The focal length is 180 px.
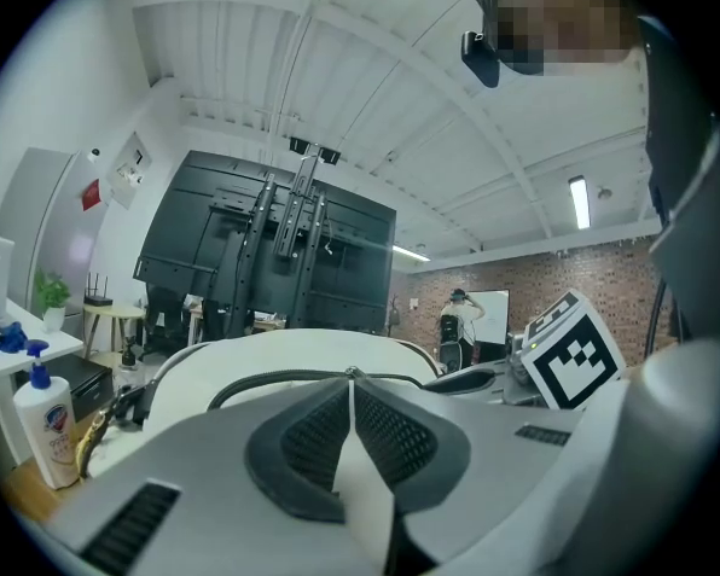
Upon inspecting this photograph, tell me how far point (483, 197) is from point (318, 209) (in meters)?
2.865

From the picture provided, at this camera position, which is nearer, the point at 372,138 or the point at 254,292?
the point at 254,292

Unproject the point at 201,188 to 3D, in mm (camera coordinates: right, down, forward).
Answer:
(-713, -450, 595)

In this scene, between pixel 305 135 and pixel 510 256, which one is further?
pixel 510 256

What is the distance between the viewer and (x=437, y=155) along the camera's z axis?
1825mm

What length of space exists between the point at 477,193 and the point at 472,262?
1.990 m

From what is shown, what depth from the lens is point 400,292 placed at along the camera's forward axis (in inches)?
221.58

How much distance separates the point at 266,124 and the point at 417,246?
362.2 centimetres

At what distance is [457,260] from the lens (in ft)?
14.039

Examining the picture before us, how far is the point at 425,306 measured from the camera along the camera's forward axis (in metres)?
4.962

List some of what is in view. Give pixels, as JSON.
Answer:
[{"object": "ceiling strip light", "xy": [580, 202]}]

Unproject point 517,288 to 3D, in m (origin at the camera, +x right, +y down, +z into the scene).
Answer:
(3.128, 0.008, 3.015)

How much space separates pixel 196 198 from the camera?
58.5 cm

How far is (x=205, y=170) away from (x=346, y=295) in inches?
36.10

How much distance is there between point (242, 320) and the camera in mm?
537

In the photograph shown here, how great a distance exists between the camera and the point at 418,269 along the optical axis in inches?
207.05

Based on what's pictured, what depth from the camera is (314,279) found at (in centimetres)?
77.3

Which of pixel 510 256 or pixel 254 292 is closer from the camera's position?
pixel 254 292
